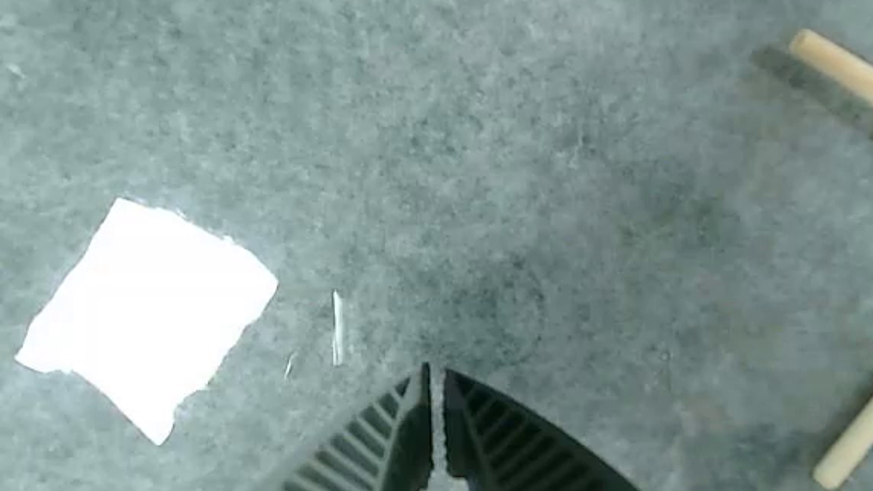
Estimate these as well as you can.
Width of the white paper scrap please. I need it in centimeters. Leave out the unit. 3.3
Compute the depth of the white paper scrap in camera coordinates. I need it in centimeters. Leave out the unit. 13.5
